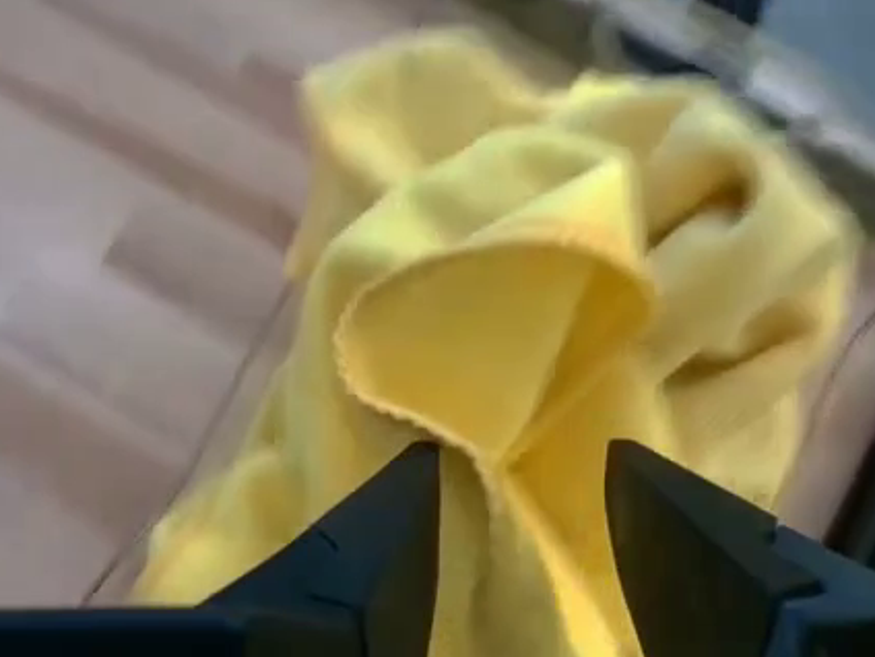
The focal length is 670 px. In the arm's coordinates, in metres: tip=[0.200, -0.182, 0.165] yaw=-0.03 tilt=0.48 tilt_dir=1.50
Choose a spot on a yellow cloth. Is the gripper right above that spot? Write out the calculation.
Yellow cloth: pixel (494, 333)
Going straight down, the gripper lands at: (485, 449)
Gap right in the image ≈ -0.006 m
Gap up in the image ≈ 0.027 m
Image right, in the arm's axes = (cos(yaw), sin(yaw)) = (cos(-0.03), sin(-0.03)) = (1.000, -0.030)
Image up, in the arm's axes = (-sin(yaw), cos(yaw)) = (0.030, 1.000)
Move = gap right · image right + gap up · image up = -0.006 · (1.000, -0.030) + 0.027 · (0.030, 1.000) = (-0.005, 0.027) m
Target = tip + move = (0.200, -0.182) + (-0.005, 0.027) = (0.195, -0.155) m
Distance to move = √((-0.005)² + 0.027²) = 0.027 m
Lined up (within 0.02 m)? 0.027 ≥ 0.02, so no
